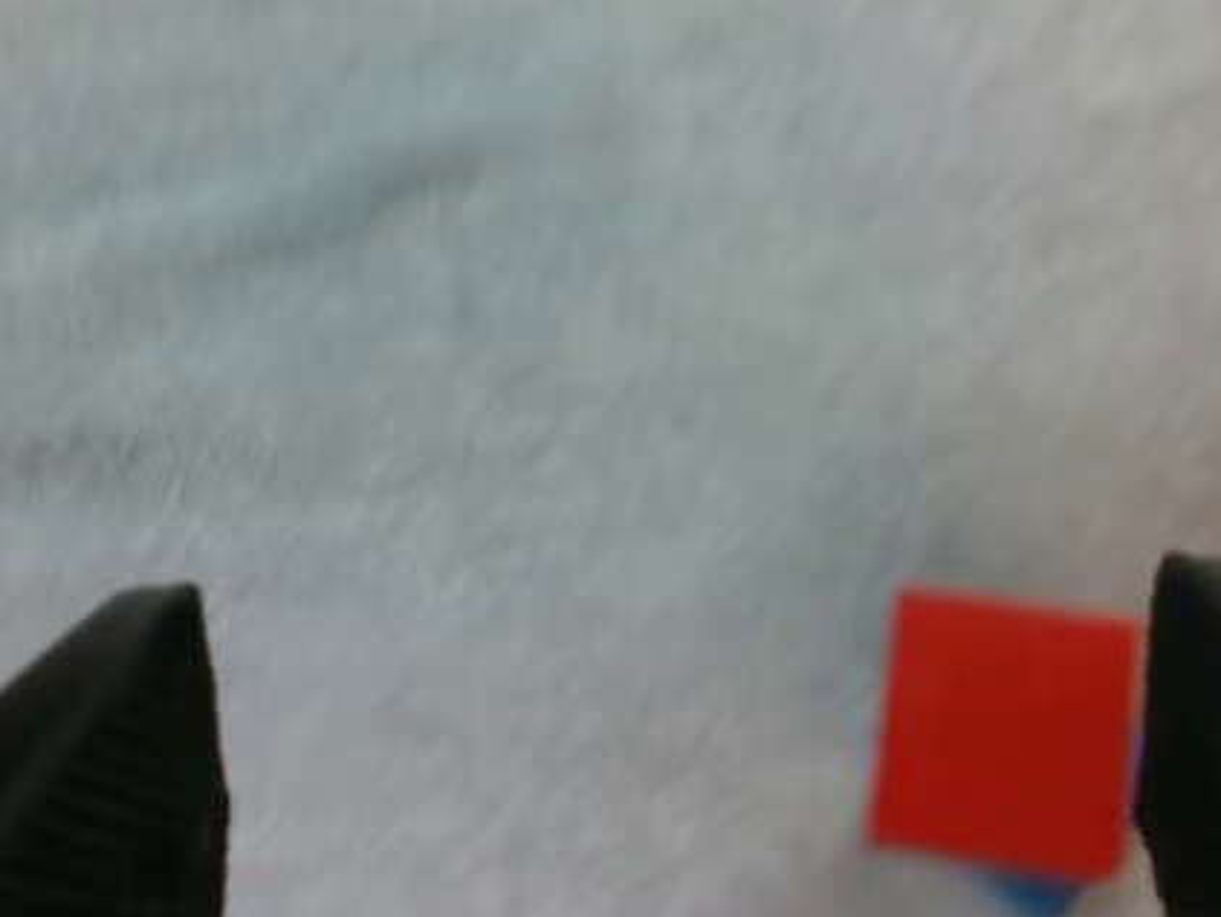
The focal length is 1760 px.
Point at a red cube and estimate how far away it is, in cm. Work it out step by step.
Pixel: (1011, 733)
Opposite edges: (991, 866), (1025, 605)
Apparent size = √((1025 − 991)² + (866 − 605)²) = 263 px
Actual size ≈ 4.2 cm
Distance = focal length × actual size ÷ apparent size = 1760 × 4.2 ÷ 263 = 28.1 cm
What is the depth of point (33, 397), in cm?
40.4
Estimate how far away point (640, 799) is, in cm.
36.5
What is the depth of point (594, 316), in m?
0.40
